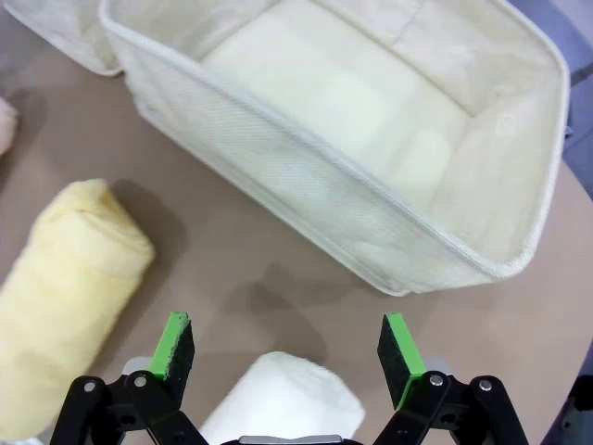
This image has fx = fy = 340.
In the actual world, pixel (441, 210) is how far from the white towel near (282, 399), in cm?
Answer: 18.3 centimetres
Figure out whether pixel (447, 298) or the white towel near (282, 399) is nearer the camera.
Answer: the white towel near (282, 399)
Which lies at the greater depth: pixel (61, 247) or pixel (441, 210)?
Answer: pixel (441, 210)
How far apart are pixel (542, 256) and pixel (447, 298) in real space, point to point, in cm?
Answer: 13.7 centimetres
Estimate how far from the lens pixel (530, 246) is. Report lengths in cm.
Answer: 13.9 centimetres
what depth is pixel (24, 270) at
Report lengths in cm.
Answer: 16.4 centimetres
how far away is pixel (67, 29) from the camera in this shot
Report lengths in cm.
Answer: 19.4 centimetres
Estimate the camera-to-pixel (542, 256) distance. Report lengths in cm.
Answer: 29.4 centimetres
